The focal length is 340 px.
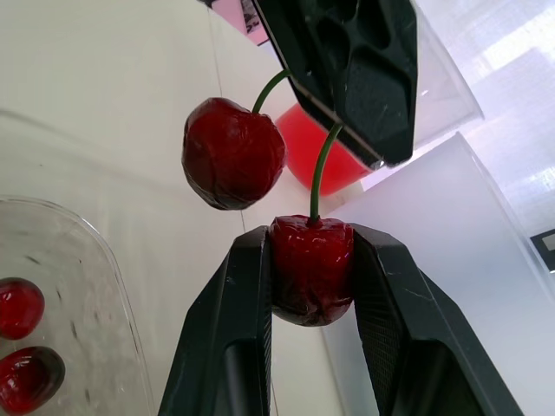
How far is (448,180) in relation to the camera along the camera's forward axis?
1.085 feet

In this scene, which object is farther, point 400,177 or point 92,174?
point 400,177

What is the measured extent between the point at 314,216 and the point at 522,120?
0.787 m

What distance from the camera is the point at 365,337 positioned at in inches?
2.97

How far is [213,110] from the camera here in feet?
0.296

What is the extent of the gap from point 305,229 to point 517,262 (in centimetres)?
27.4

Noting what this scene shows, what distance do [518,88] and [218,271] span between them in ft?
2.790

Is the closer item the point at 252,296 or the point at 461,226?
the point at 252,296

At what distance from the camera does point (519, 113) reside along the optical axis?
69.1 cm

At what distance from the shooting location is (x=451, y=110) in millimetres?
435

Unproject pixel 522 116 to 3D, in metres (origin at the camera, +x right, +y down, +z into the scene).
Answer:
(0.499, -0.190, 0.687)

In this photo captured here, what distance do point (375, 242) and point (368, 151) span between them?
0.070 ft

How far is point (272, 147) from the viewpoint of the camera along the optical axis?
0.093 metres

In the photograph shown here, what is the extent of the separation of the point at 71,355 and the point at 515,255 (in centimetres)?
33.4

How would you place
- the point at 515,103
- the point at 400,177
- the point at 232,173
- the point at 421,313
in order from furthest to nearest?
1. the point at 515,103
2. the point at 400,177
3. the point at 232,173
4. the point at 421,313

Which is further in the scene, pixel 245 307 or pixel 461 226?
pixel 461 226

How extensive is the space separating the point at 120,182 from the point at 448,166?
30.7 cm

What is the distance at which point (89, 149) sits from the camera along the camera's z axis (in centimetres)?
27.9

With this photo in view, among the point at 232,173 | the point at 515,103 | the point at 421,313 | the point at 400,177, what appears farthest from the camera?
the point at 515,103

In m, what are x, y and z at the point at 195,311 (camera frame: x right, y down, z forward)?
(-0.016, 0.020, 0.065)

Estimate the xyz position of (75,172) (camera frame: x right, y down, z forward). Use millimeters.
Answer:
(-157, -28, 259)

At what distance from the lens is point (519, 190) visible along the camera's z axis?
66.7 cm

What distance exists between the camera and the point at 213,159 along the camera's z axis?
88mm
